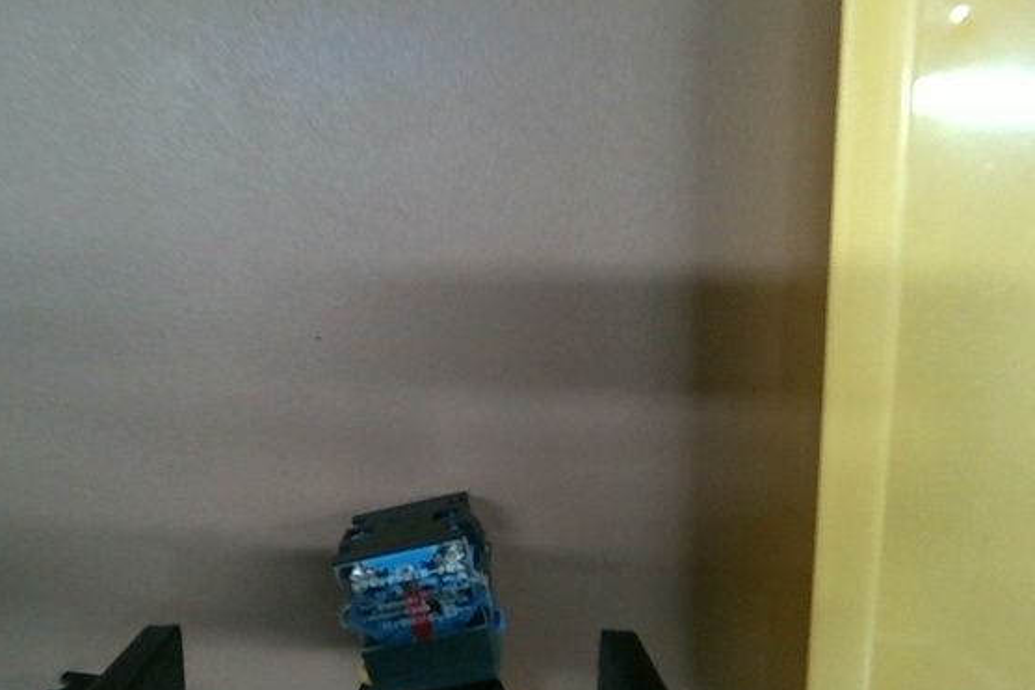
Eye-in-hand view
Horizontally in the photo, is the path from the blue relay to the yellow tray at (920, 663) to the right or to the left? right
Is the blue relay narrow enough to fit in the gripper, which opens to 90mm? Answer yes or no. yes
